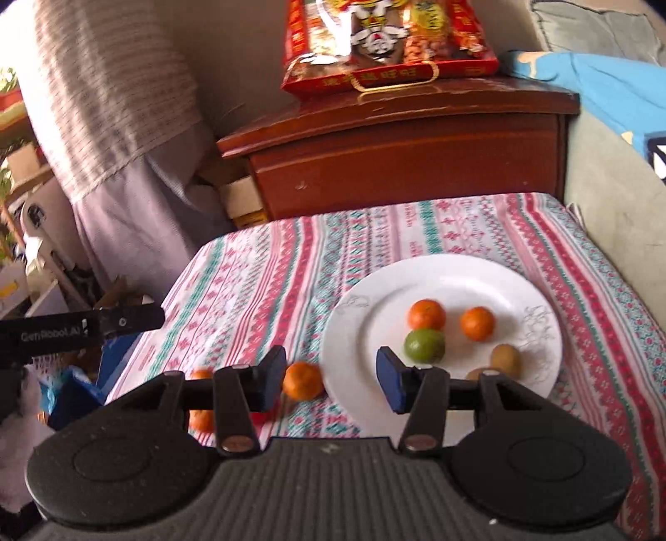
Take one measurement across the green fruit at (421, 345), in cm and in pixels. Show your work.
Actual span ≈ 3.2 cm
Opposite edges: (403, 345), (445, 345)
Span in the image = 445 - 403 = 42 px
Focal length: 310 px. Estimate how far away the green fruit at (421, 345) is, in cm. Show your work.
Depth = focal length × actual span / span in the image = 310 × 3.2 / 42 = 23.6 cm
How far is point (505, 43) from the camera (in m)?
0.472
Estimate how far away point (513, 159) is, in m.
0.336
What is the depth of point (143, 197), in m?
0.512
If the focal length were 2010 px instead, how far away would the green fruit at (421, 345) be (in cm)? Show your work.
Depth = focal length × actual span / span in the image = 2010 × 3.2 / 42 = 153.1 cm
